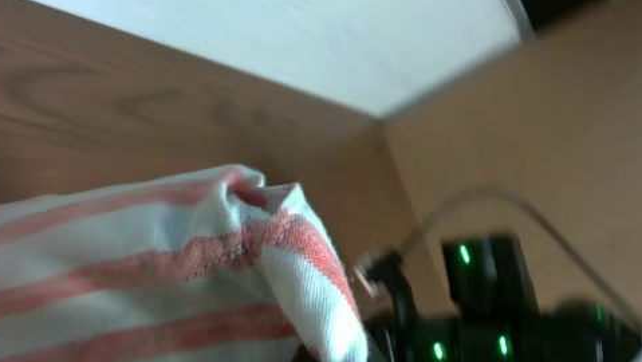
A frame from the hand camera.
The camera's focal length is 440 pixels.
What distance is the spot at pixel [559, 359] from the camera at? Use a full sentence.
Looking through the camera, the spot at pixel [559, 359] is about 13.0 in away.
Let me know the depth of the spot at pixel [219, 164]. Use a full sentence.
As far as I can tell, the spot at pixel [219, 164] is 21.7 in from the camera.
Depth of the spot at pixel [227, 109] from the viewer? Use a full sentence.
Relative to the camera, the spot at pixel [227, 109] sits at a depth of 24.1 in.
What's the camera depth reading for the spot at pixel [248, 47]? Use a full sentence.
The spot at pixel [248, 47] lies at roughly 24.8 in from the camera.
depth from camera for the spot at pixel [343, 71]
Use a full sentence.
Seen from the camera, the spot at pixel [343, 71] lies at a depth of 31.5 in.
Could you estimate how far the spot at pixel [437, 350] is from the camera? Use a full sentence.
The spot at pixel [437, 350] lies at roughly 15.4 in from the camera.
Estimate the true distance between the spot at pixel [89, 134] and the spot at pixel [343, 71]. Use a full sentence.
Going straight from the spot at pixel [89, 134] to the spot at pixel [343, 71] covers 19.1 in.
